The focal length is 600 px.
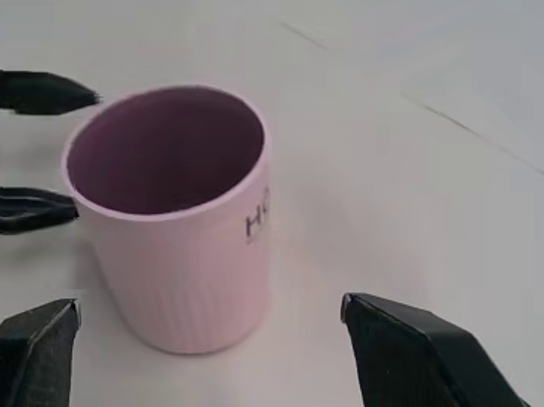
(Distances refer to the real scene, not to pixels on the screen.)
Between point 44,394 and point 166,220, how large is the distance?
0.12 metres

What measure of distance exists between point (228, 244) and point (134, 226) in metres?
0.04

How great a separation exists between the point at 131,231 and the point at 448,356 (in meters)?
0.14

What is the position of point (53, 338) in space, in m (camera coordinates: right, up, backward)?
(-0.031, -0.019, -0.080)

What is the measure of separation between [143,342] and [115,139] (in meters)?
0.10

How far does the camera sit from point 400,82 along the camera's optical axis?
0.42m

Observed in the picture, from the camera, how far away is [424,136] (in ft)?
1.23

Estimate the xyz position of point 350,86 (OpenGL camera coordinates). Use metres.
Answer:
(0.050, 0.076, -0.413)

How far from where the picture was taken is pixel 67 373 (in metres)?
0.09

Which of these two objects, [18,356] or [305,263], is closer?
[18,356]

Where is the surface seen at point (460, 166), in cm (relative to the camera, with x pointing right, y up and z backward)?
(10.4, 2.0, -35.4)

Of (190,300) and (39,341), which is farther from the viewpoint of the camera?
(190,300)

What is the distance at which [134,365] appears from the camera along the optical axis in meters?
0.26

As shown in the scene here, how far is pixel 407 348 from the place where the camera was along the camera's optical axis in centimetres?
8.0

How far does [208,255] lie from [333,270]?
106 mm

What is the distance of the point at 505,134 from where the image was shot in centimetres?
37.0

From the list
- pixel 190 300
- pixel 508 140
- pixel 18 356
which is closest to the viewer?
pixel 18 356

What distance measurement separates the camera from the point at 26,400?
0.213 ft

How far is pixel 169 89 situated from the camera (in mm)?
239

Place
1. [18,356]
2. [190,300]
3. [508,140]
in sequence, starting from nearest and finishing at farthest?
[18,356] → [190,300] → [508,140]

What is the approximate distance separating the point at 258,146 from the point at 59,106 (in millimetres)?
154

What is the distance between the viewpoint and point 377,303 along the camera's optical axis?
9.8 centimetres
